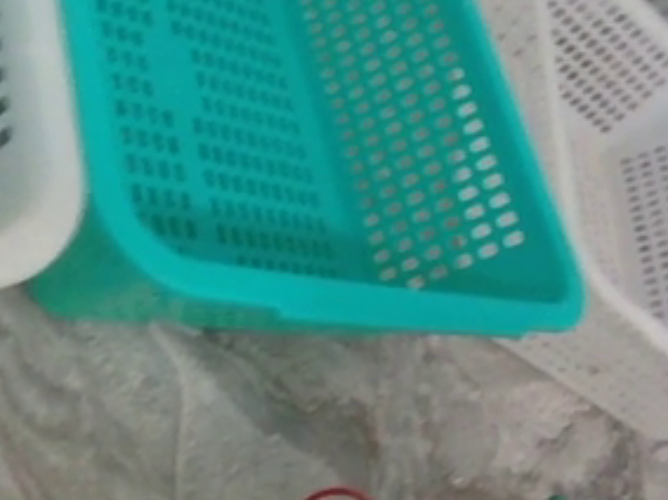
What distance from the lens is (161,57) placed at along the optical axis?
460mm

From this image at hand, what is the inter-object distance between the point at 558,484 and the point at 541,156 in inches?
7.50

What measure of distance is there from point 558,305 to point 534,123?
144 mm

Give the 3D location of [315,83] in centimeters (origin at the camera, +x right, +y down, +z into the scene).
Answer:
(-1.1, -9.6, 53.2)

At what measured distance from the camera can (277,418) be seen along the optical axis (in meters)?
0.411

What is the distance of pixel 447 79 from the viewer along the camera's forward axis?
1.592 ft

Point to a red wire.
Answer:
[352, 491]

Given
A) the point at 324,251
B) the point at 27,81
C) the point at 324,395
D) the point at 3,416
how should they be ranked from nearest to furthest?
the point at 27,81 < the point at 3,416 < the point at 324,395 < the point at 324,251

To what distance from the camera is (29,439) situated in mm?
323

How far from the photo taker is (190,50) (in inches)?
18.82

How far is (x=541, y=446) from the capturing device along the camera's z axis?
1.800ft

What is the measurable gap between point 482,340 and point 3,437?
1.027ft

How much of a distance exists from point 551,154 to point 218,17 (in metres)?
0.194

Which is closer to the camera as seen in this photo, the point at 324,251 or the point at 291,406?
the point at 291,406

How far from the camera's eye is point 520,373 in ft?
1.858

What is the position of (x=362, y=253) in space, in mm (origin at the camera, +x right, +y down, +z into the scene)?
(14, 2, 491)

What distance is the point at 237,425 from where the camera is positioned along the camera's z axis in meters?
0.394
